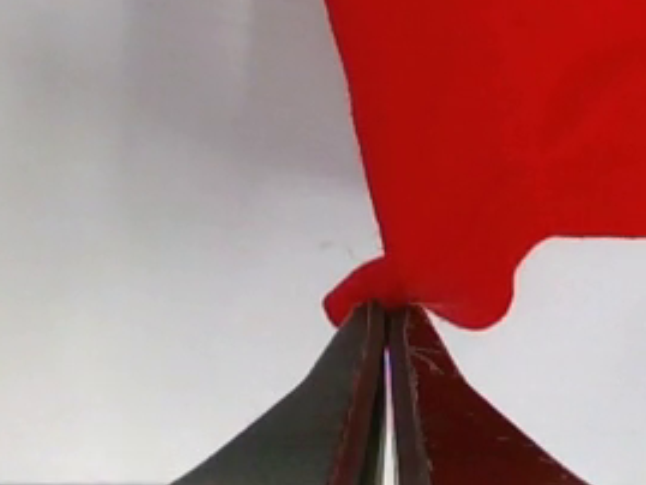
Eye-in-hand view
<question>Is the spot at (337, 212) in front of the spot at (308, 466), as seen from the camera? Answer yes or no.</question>
<answer>no</answer>
<question>What is the true 3D distance from the spot at (337, 212) to the spot at (308, 466)? Round it.</question>
<answer>approx 14 centimeters</answer>
<question>Depth to the spot at (625, 428), please. Round it.</question>
<answer>That's 27 centimeters.</answer>
<question>Say the depth of the spot at (584, 457). Round it.</question>
<answer>29 centimeters from the camera.</answer>
<question>Report the depth value at the spot at (527, 342). Round it.</question>
<answer>About 25 centimeters from the camera.</answer>
<question>What's the z-distance of the spot at (438, 66) from the camera? Round it.</question>
<answer>Depth: 17 centimeters.</answer>
